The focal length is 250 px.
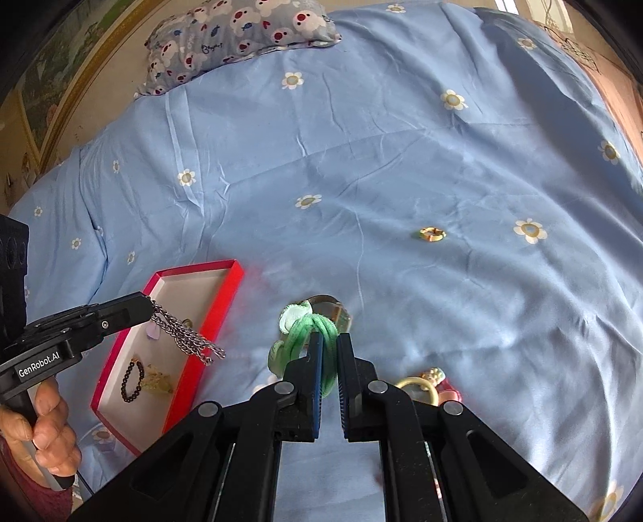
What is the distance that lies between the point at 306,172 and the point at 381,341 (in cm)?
35.3

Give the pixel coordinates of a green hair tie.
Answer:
(306, 329)

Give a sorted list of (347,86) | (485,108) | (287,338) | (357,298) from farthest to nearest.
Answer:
(347,86) → (485,108) → (357,298) → (287,338)

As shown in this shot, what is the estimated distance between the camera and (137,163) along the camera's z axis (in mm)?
480

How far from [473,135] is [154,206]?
2.450 feet

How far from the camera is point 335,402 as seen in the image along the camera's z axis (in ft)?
0.578

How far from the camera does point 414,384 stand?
0.164m

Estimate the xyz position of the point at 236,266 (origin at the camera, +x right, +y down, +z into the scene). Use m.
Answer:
(-0.122, -0.012, 0.321)

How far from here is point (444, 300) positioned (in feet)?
0.646

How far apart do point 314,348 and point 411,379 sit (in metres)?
0.097

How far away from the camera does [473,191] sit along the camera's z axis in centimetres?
29.7

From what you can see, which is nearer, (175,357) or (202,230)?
(175,357)

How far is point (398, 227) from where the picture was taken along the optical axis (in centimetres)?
28.4

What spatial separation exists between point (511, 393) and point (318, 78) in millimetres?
576

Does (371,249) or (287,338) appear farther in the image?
(371,249)

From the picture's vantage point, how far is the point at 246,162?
474mm

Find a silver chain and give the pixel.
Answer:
[185, 335]

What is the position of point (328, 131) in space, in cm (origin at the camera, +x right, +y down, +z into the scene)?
(0.2, -27.6, 41.8)

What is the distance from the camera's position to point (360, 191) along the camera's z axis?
0.366 meters
